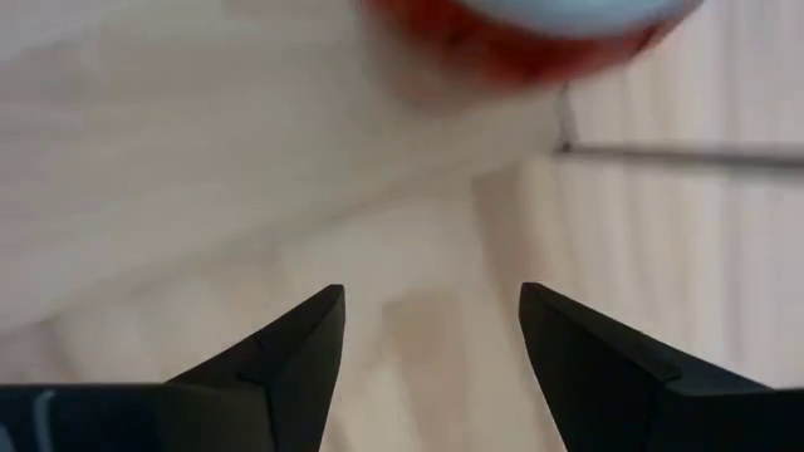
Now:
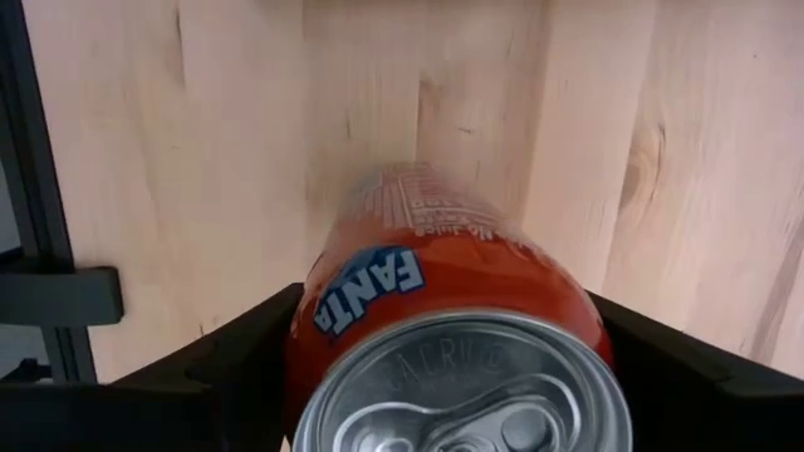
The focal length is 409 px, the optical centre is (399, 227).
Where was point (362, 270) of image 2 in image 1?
moved
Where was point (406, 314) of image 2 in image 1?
moved
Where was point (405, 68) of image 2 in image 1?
out of view
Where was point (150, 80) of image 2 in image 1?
out of view
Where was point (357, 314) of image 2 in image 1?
moved
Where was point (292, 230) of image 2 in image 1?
out of view
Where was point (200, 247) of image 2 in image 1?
out of view
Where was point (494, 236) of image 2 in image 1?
moved
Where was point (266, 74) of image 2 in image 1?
out of view
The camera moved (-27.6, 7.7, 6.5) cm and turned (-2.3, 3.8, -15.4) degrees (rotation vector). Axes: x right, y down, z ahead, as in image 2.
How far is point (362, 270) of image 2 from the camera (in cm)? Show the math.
Same point in image 1: it moved, so can't triangulate
Depth ≈ 6.4 cm
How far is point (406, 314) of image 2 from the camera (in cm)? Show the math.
Same point in image 1: it moved, so can't triangulate
Depth ≈ 5.6 cm
